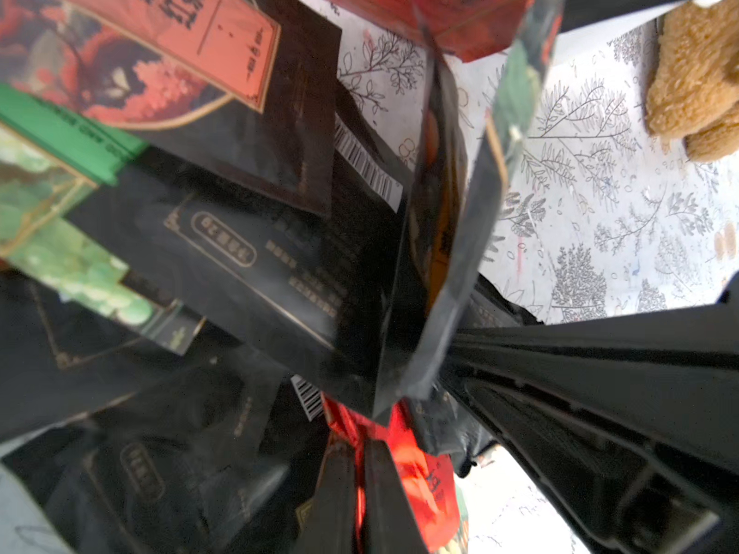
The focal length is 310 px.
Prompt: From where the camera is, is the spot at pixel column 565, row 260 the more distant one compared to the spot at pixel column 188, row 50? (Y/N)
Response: Y.

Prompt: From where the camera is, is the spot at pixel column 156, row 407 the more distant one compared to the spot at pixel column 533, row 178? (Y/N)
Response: N.

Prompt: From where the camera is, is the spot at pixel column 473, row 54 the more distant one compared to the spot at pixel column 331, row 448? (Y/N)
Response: Y.

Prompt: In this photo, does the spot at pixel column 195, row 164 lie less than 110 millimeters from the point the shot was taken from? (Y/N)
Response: Y.

